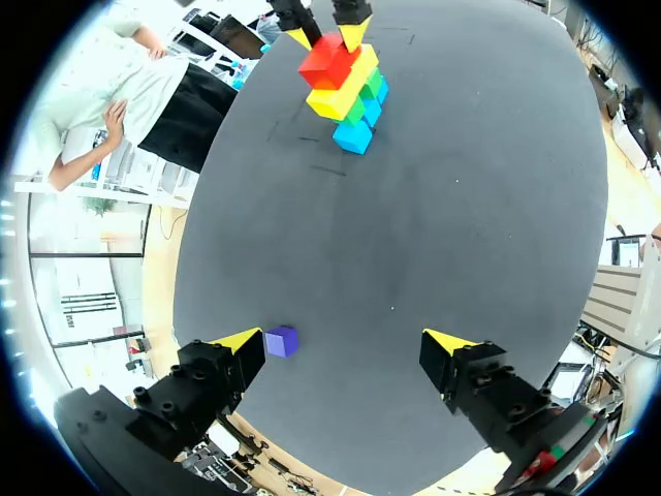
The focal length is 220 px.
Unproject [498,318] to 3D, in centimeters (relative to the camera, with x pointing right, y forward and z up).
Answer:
(16.4, 17.6, -6.9)

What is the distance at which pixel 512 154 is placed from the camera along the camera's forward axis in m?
0.167

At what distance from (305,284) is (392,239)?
0.391 ft

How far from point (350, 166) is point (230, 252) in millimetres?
228

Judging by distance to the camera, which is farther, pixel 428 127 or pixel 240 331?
pixel 240 331

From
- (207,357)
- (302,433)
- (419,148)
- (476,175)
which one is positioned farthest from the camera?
(302,433)

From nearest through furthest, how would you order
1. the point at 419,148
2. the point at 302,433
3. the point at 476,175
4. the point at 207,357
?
1. the point at 207,357
2. the point at 476,175
3. the point at 419,148
4. the point at 302,433

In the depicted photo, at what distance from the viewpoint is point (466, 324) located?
19.0 centimetres

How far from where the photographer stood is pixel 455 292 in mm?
196

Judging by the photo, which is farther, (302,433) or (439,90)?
(302,433)

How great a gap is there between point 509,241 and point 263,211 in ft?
1.016

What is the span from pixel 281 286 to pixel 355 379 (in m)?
0.154

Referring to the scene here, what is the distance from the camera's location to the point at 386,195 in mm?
226

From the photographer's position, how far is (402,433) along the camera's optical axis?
209 mm

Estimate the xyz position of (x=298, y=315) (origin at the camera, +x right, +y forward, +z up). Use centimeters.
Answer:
(-5.4, 26.7, -8.1)

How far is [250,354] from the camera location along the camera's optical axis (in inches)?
3.51

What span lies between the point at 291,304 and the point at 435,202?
21.1 centimetres

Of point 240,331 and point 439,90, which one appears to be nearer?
point 439,90

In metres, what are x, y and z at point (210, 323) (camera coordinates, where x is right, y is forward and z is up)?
(-0.251, 0.347, -0.137)

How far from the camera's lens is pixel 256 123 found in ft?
1.017

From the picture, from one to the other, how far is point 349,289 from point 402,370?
0.372 ft

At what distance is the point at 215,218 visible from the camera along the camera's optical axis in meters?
0.340

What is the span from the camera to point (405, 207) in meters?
0.218
